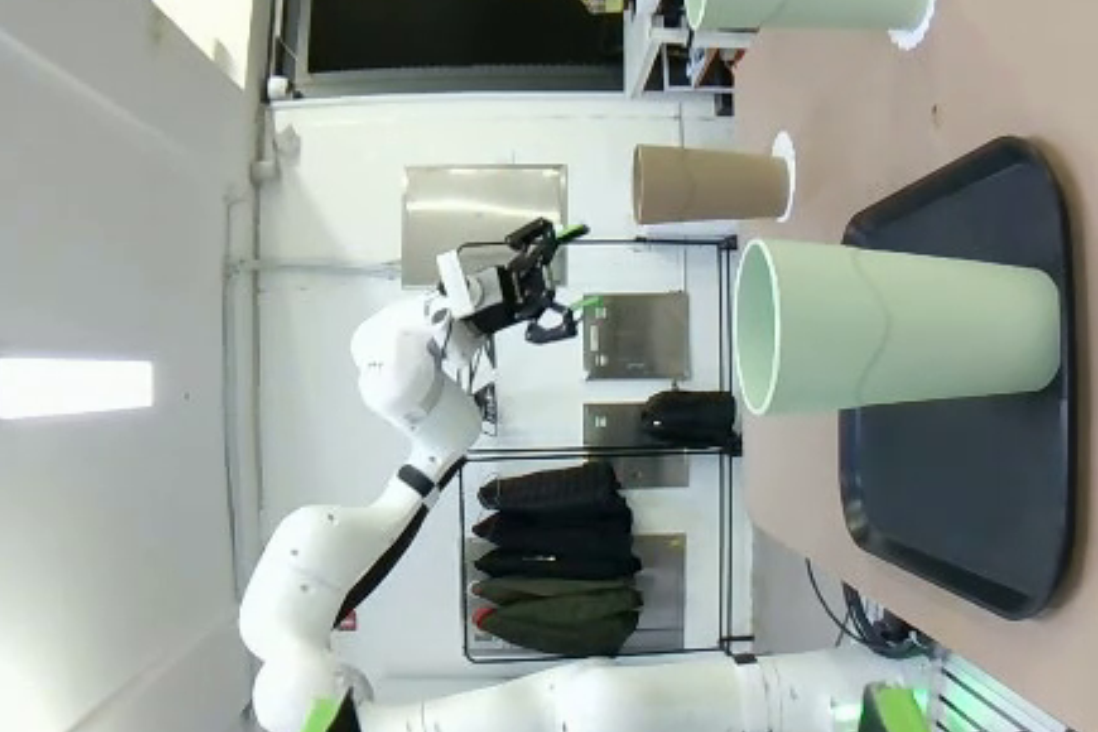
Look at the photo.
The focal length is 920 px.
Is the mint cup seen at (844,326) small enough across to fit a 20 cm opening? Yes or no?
Yes

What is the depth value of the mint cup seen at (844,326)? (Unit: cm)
39.8 cm, roughly.

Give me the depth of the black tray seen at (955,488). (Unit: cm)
55.2 cm or so.

